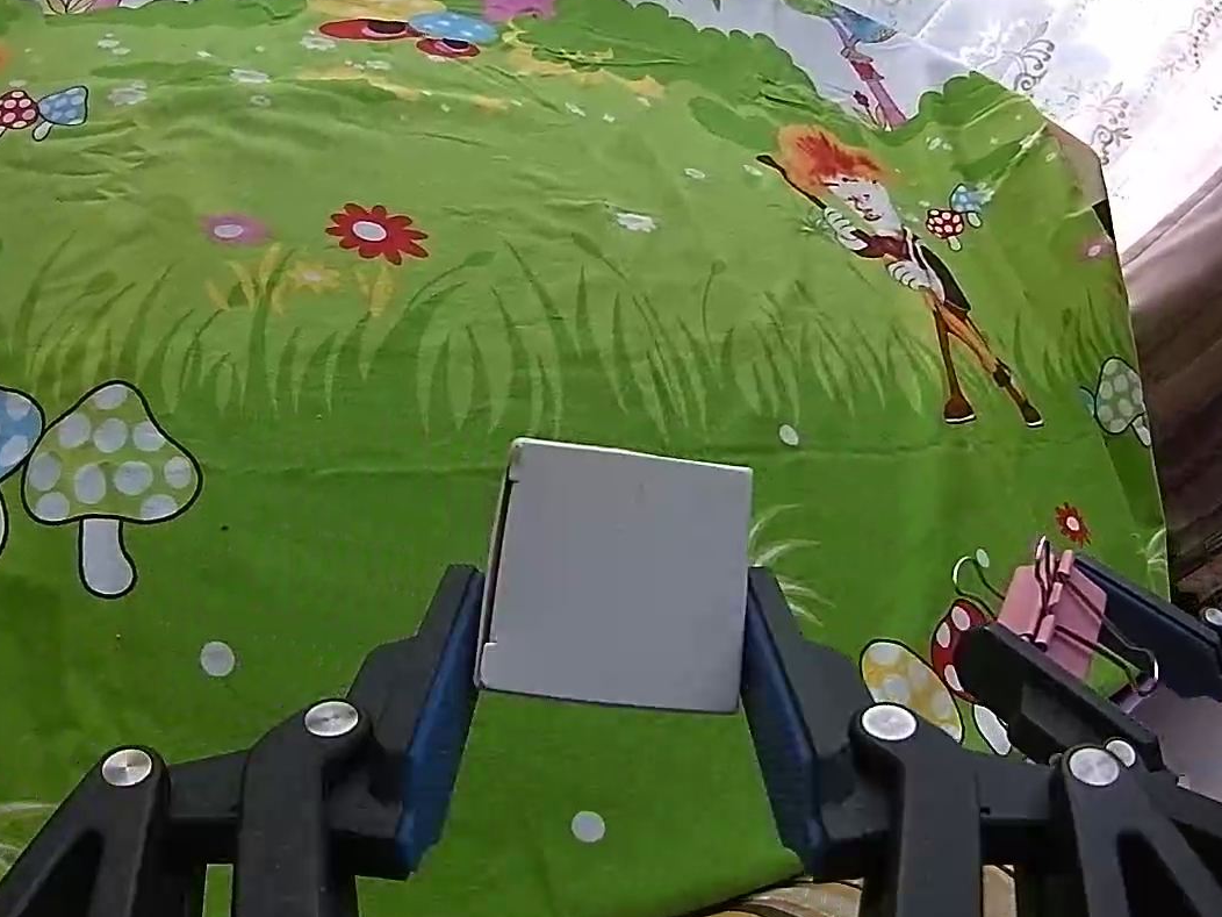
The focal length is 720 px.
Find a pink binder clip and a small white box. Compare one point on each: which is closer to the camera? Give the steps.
Pink binder clip: at (1054, 607), depth ≈ 13.4 cm
Small white box: at (615, 596), depth ≈ 10.5 cm
Compare the depths: 10.5 < 13.4
Closer: small white box
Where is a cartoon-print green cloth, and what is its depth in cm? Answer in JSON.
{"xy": [227, 187], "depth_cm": 25.3}
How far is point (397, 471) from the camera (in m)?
0.22
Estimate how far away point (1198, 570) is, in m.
1.30
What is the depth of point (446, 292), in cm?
26.7
